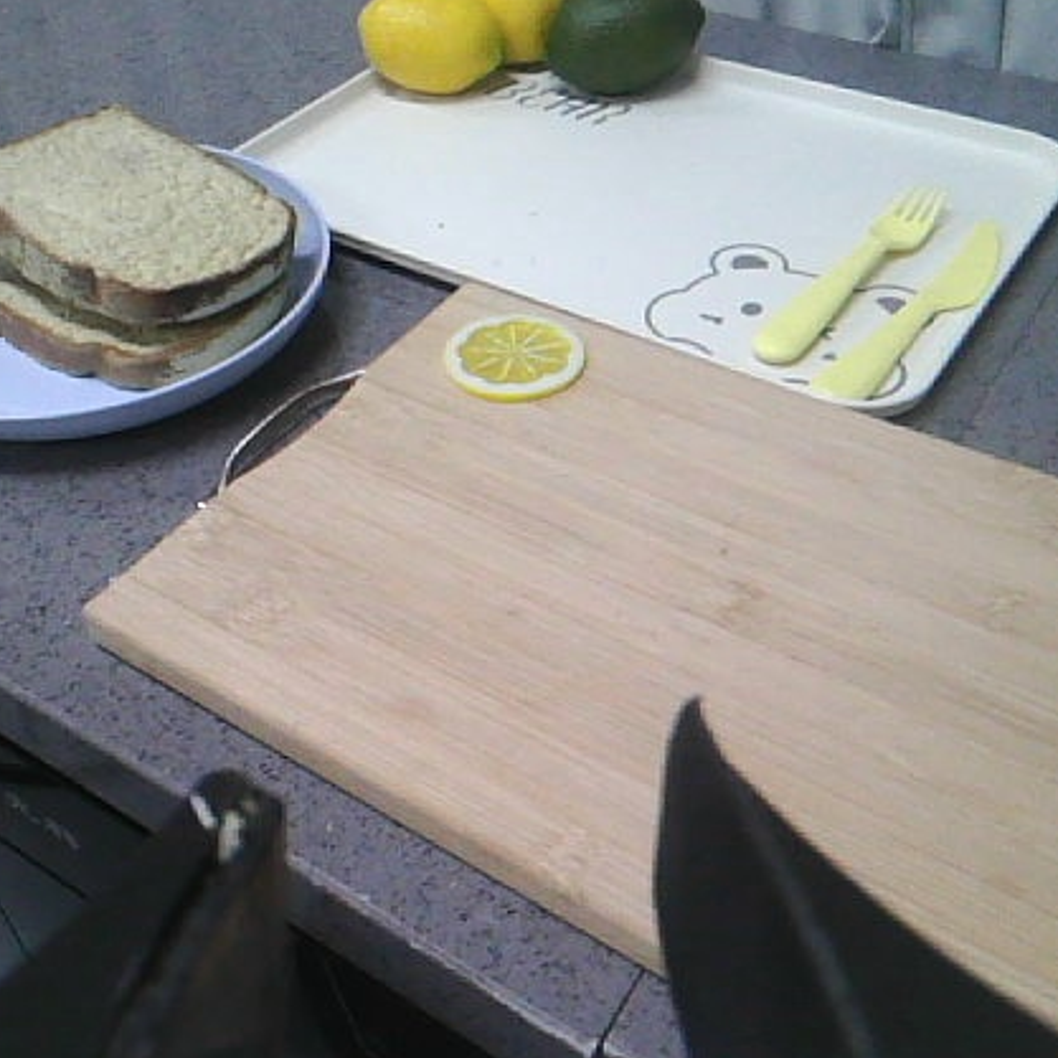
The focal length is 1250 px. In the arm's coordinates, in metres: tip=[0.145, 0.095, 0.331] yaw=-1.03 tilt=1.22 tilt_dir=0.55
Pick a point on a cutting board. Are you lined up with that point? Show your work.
Cutting board: pixel (973, 666)
Going straight down, the gripper lands: below the image
Offset right in the image ~ 0.152 m
Offset up in the image ~ 0.195 m
Image right, in the arm's axes = (cos(yaw), sin(yaw)) = (cos(-1.03), sin(-1.03)) = (0.515, -0.857)
Image up, in the arm's axes = (-sin(yaw), cos(yaw)) = (0.857, 0.515)
Move = offset right * image right + offset up * image up = 0.152 * (0.515, -0.857) + 0.195 * (0.857, 0.515) = (0.245, -0.030) m
New position = tip + move = (0.145, 0.095) + (0.245, -0.030) = (0.390, 0.065) m
Length of the move = sqrt(0.245**2 + (-0.030)**2) = 0.247 m
Lined up (within 0.02 m)? 0.247 >= 0.02, so no
